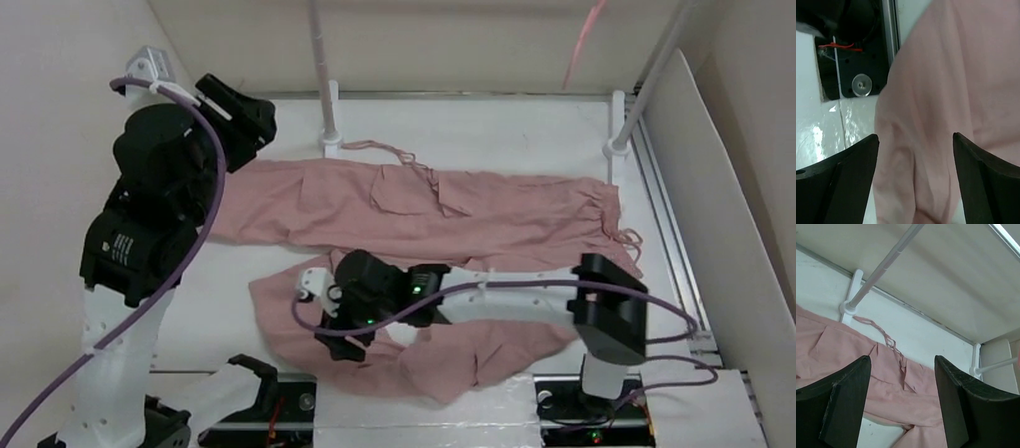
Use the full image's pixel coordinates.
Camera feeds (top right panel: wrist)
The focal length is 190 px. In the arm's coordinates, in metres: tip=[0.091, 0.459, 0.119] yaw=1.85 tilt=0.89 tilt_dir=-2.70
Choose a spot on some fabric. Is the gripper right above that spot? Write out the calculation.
Fabric: pixel (977, 84)
Spot straight below the gripper: (930, 128)
Offset right in the image ≈ 0.054 m
Offset up in the image ≈ 0.051 m
Image right, in the arm's axes = (cos(yaw), sin(yaw)) = (cos(1.85), sin(1.85)) = (-0.276, 0.961)
Image up, in the arm's axes = (-sin(yaw), cos(yaw)) = (-0.961, -0.276)
Move = offset right × image right + offset up × image up = 0.054 × (-0.276, 0.961) + 0.051 × (-0.961, -0.276) = (-0.064, 0.038) m
Goal = tip + move = (0.091, 0.459) + (-0.064, 0.038) = (0.027, 0.497) m
Distance to move = √((-0.064)² + 0.038²) = 0.074 m
Lined up (within 0.02 m)? 0.074 ≥ 0.02, so no
